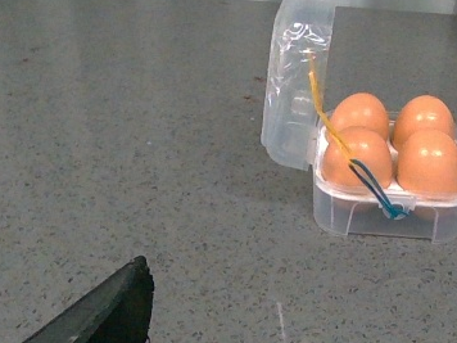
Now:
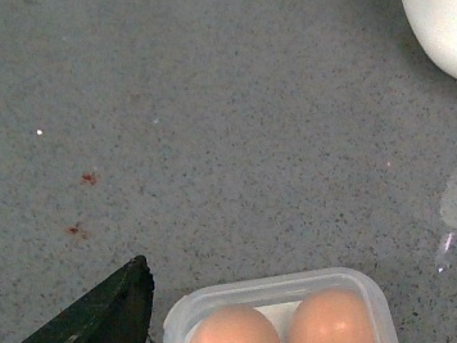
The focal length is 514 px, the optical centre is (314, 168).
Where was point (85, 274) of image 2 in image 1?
[254, 115]
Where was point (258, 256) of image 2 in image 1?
hidden
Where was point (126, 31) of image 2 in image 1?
hidden
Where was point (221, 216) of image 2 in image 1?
hidden
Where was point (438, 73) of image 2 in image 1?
out of view
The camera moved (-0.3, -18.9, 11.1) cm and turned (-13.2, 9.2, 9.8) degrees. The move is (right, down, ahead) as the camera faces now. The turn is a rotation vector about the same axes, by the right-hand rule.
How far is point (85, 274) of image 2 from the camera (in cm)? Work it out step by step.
In image 1: (254, 115)
Lens distortion: small
Corrected for the turn = (254, 115) rotated by (13.2, -9.2, -9.8) degrees = (143, 6)
Parallax in y = 6 - 274 = -268 px
Pixels from centre = 6 - 168 = -162 px
Depth = (focal length * move down - pixels from centre * move ahead) / parallax = (514 * (-18.9) - (-162) * 11.1) / (-268) = (-9714.6 - (-1798.2)) / (-268) = -7916.4 / (-268) = 29.5 cm
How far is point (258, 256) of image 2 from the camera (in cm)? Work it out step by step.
In image 1: hidden, so can't triangulate
Depth by eye: about 30.5 cm
